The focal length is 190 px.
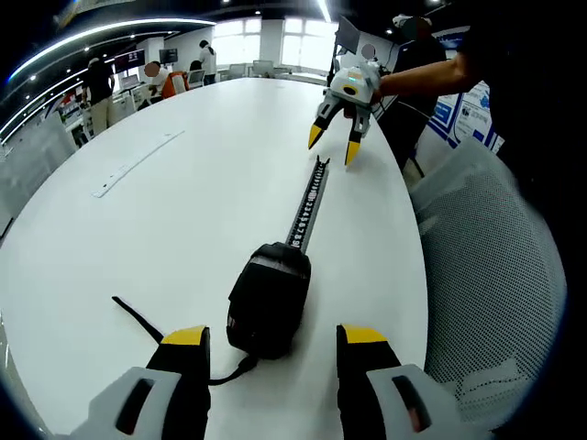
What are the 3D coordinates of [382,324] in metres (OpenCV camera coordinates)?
(0.108, 0.104, 0.178)

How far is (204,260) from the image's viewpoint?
0.686ft

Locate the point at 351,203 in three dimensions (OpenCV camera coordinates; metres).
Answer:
(0.108, -0.046, 0.298)

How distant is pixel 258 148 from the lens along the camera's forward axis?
38.0cm

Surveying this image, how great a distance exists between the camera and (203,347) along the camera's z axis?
8.0 cm

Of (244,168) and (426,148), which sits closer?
(244,168)

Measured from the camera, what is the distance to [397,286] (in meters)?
0.210

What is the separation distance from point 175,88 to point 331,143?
3057 mm

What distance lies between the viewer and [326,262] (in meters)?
0.224

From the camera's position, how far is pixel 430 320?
0.202m

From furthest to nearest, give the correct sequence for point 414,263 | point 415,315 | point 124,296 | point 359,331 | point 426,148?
point 426,148, point 414,263, point 415,315, point 124,296, point 359,331

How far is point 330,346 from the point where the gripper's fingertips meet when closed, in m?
0.083

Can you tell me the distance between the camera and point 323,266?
0.725 ft

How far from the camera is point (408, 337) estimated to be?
0.167 m

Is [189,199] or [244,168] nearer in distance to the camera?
[189,199]

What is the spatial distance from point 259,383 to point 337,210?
24.6cm

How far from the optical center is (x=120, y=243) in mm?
204

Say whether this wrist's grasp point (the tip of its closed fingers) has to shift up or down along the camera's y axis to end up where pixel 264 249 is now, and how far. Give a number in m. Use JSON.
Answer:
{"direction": "up", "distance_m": 0.046}

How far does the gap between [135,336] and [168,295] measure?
0.066 meters

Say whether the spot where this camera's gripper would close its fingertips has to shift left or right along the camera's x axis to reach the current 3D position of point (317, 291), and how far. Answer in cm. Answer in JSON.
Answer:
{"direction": "right", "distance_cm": 3.2}

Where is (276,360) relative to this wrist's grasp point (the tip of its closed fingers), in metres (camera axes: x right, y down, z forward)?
(-0.011, 0.061, 0.036)

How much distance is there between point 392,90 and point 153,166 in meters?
0.535

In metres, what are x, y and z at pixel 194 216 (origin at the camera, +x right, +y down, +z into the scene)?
(-0.124, -0.020, 0.248)

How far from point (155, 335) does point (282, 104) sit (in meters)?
0.793

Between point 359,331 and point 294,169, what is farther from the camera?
point 294,169

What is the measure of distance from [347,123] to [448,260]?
555mm

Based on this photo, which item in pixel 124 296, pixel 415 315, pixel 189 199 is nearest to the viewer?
pixel 124 296
